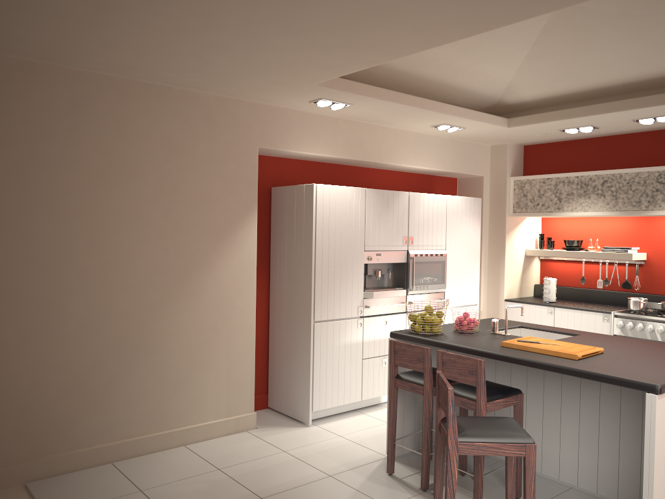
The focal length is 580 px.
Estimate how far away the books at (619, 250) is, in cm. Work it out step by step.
Opposite edges: (601, 249), (637, 250)
Physical span ≈ 43.5 cm
Span in the image = sqrt((637 - 601)^2 + (250 - 249)^2) = 36 px
Depth = focal length * physical span / span in the image = 580 * 43.5 / 36 = 700.8 cm
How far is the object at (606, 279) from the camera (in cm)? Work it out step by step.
Opposite edges: (606, 260), (606, 287)
Physical span ≈ 32.5 cm
Span in the image = 287 - 260 = 27 px
Depth = focal length * physical span / span in the image = 580 * 32.5 / 27 = 698.1 cm
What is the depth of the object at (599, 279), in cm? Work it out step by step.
Opposite edges: (601, 260), (601, 289)
Physical span ≈ 36.8 cm
Span in the image = 289 - 260 = 29 px
Depth = focal length * physical span / span in the image = 580 * 36.8 / 29 = 736.0 cm
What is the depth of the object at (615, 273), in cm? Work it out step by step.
Opposite edges: (615, 262), (619, 287)
Physical span ≈ 31.0 cm
Span in the image = sqrt((619 - 615)^2 + (287 - 262)^2) = 25 px
Depth = focal length * physical span / span in the image = 580 * 31.0 / 25 = 719.2 cm
